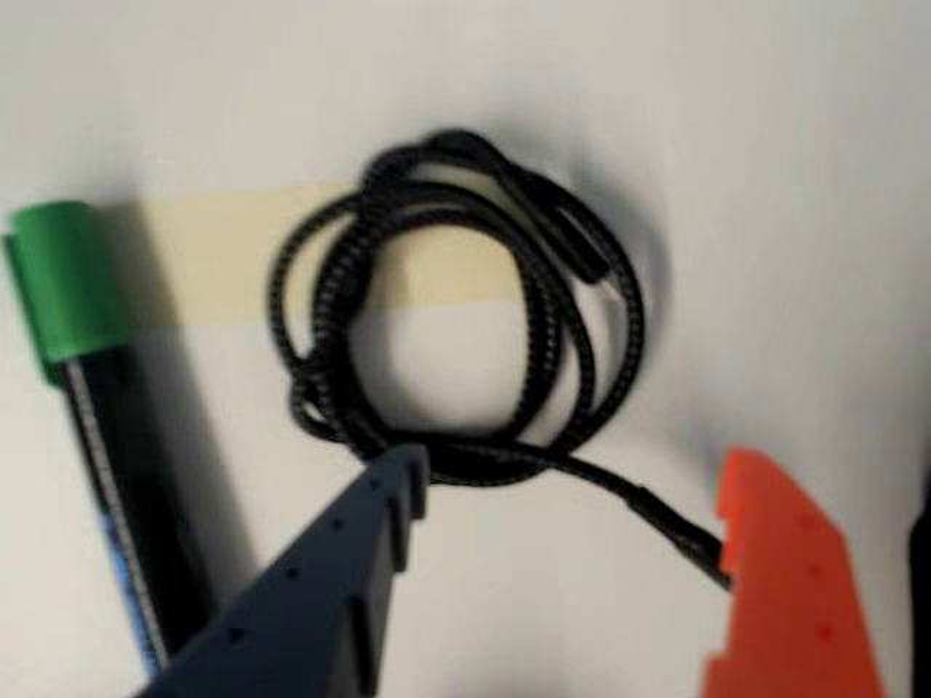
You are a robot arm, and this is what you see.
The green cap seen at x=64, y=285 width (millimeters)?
19 millimeters
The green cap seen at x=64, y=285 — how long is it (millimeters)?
32 millimeters
